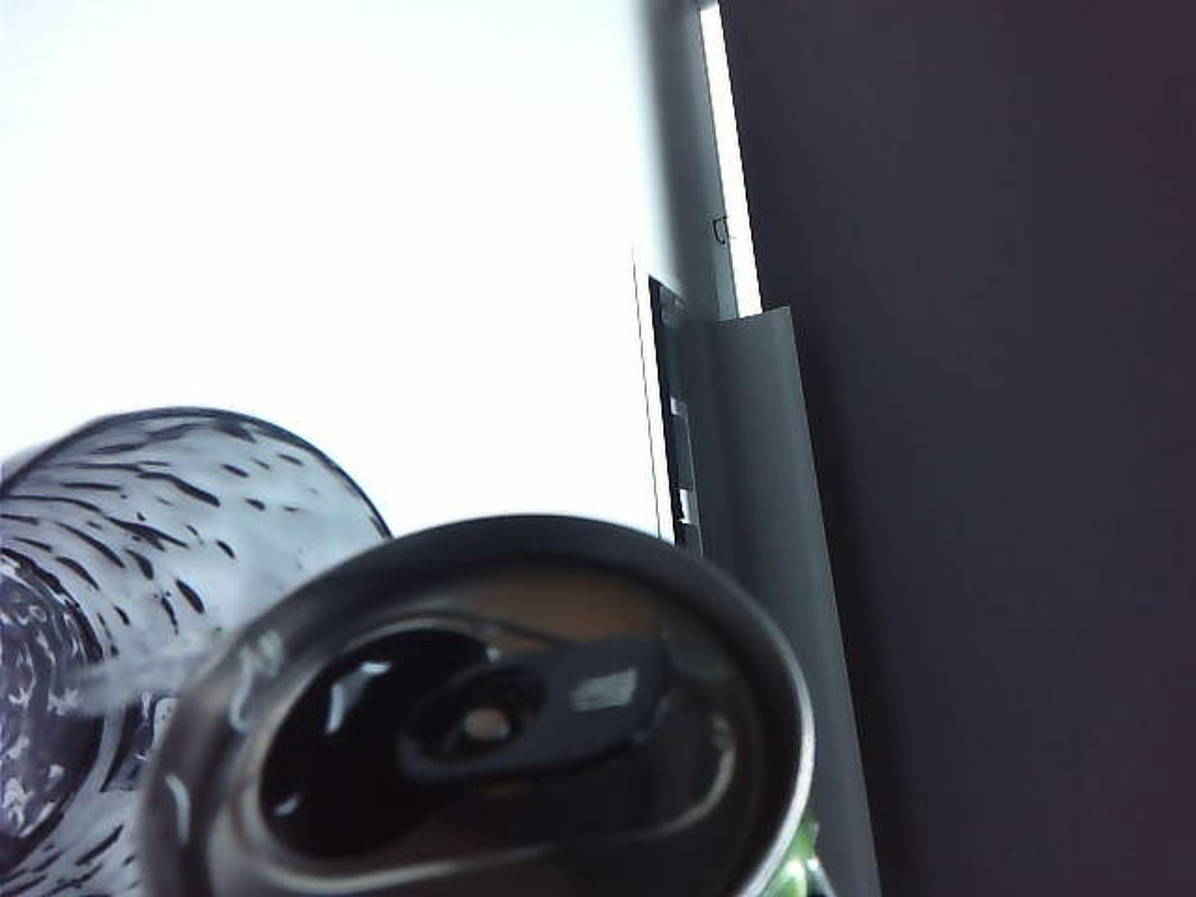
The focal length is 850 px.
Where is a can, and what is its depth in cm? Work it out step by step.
Position in the image: (499, 705)
Edge pixels: (178, 706), (810, 706)
Size in pixels = 810 - 178 = 632 px
Actual size ≈ 5.4 cm
Distance from the camera = focal length * actual size / size in pixels = 850 * 5.4 / 632 = 7.3 cm
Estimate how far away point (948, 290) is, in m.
0.516
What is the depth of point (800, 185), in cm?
58.7
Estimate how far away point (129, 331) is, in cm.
21.8
